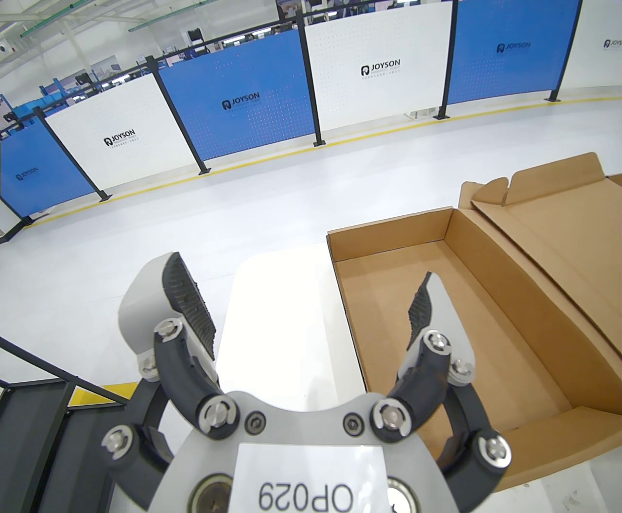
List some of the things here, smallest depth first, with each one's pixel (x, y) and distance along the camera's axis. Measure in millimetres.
white partition panel: [368, 67], 2208 mm
blue partition panel: [254, 94], 2248 mm
white partition panel: [128, 132], 2336 mm

